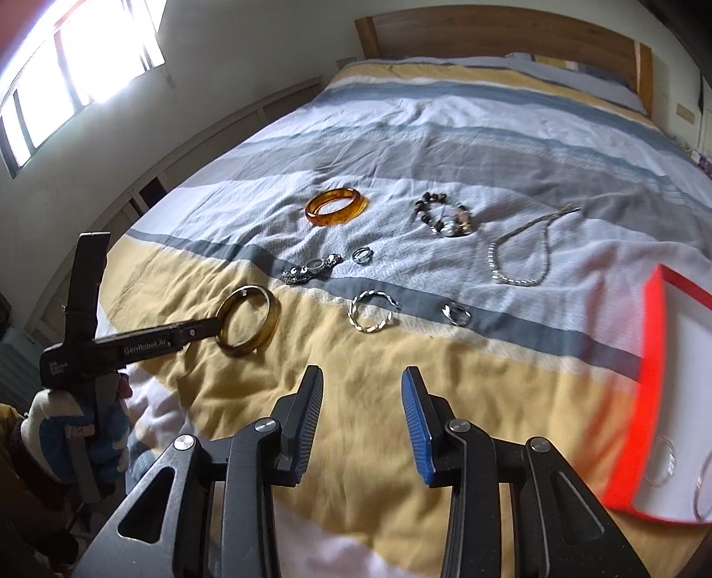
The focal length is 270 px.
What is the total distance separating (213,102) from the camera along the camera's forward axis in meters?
1.037

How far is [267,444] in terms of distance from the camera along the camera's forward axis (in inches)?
2.66

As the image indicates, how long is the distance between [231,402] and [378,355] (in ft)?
0.413

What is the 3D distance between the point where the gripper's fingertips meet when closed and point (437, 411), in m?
0.049

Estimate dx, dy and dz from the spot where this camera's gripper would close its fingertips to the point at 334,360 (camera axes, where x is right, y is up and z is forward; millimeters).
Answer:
(-22, -7, 71)

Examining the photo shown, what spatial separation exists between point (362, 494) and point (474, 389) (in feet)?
0.326

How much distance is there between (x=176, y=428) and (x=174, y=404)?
2.7 centimetres

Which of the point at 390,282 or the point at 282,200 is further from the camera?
the point at 282,200

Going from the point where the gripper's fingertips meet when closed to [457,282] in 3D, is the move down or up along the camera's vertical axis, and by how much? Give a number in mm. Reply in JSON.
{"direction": "up", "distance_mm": 54}

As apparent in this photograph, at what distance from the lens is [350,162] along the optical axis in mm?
418

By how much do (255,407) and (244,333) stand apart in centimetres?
7.9

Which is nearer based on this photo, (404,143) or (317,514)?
(317,514)

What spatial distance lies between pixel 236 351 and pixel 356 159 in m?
0.361

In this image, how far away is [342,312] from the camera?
9.18 inches

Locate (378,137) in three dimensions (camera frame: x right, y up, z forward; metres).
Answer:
(0.032, 0.330, 0.474)

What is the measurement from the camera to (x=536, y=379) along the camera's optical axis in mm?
158

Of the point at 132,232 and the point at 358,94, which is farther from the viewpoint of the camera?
the point at 358,94

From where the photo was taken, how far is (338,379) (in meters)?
0.189

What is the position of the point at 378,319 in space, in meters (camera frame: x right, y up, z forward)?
(0.013, -0.013, 0.221)

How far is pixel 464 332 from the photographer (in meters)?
0.194

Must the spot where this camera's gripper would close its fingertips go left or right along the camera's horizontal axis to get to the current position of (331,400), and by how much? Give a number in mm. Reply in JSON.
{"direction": "left", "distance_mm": 23}

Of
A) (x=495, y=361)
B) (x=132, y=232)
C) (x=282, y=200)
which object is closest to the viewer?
(x=495, y=361)

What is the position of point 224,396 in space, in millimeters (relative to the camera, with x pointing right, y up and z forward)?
(-117, -79, 201)

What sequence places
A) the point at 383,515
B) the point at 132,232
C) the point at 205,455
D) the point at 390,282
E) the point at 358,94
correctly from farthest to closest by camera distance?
the point at 358,94
the point at 132,232
the point at 390,282
the point at 383,515
the point at 205,455

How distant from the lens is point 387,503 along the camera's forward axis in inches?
5.12

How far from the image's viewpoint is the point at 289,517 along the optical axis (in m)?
0.136

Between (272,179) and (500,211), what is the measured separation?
0.383m
